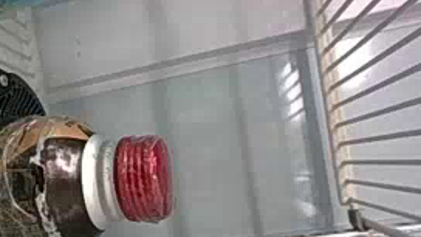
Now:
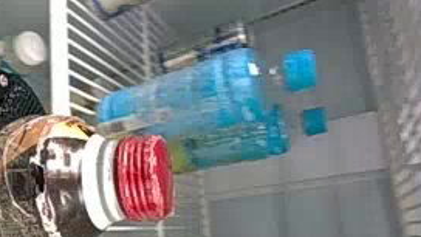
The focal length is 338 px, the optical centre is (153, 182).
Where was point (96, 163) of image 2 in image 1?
moved
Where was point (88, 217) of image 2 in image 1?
moved
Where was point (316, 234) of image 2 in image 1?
[211, 139]
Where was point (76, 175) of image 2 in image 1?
moved
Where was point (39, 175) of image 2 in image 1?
moved
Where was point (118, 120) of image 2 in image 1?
out of view
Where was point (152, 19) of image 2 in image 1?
out of view
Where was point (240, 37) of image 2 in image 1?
out of view
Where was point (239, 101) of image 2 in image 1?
out of view
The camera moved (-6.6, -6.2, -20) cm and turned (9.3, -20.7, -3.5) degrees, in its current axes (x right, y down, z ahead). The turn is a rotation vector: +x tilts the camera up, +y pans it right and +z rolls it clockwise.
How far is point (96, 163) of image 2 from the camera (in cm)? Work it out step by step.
Same point in image 1: it moved, so can't triangulate
Estimated depth ~ 13.8 cm
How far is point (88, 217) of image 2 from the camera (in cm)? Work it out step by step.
Same point in image 1: it moved, so can't triangulate
Estimated depth ~ 13.9 cm
